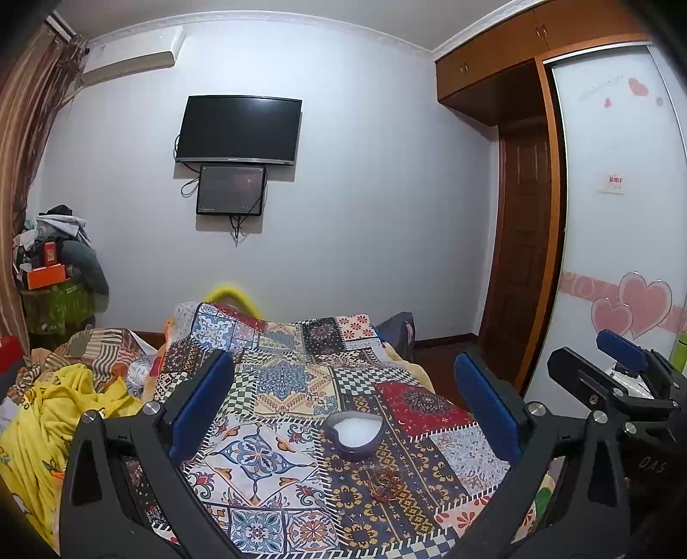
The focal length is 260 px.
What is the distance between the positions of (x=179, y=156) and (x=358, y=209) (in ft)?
3.86

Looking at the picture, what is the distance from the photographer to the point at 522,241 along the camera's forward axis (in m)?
1.72

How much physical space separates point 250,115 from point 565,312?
195.9 centimetres

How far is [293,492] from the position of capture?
0.25m

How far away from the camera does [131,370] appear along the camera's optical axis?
57.7cm

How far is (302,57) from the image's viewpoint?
4.333 feet

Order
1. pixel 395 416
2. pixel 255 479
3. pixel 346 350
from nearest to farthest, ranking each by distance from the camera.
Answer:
pixel 255 479
pixel 395 416
pixel 346 350

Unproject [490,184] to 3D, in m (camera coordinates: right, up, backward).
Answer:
(1.297, 0.827, -1.997)

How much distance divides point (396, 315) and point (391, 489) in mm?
1505

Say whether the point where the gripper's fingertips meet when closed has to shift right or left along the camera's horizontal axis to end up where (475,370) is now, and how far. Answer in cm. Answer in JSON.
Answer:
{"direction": "right", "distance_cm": 5.3}

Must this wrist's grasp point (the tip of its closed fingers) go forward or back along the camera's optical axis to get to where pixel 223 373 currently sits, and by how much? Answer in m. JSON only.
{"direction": "back", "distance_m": 0.031}

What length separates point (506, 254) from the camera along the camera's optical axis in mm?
1881

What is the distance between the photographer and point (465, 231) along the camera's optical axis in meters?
1.99

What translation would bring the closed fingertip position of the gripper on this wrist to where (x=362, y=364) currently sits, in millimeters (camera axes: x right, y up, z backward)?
(57, -241, -672)

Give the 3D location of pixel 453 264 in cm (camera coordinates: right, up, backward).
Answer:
(88.1, 10.4, -201.1)

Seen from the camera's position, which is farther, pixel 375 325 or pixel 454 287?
pixel 454 287

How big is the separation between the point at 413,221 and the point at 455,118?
101.2 cm

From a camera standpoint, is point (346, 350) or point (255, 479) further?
point (346, 350)

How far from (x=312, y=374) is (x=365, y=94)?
69.62 inches

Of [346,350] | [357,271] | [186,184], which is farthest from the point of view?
[357,271]

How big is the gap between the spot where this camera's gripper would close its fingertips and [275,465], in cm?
31.2

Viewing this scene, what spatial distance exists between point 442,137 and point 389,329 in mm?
1511

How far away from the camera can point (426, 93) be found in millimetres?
1637

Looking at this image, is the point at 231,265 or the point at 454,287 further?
the point at 454,287

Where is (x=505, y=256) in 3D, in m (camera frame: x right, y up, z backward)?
(1.334, 0.168, -1.903)

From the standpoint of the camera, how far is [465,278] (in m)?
2.09

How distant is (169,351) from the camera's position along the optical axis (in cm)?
63.6
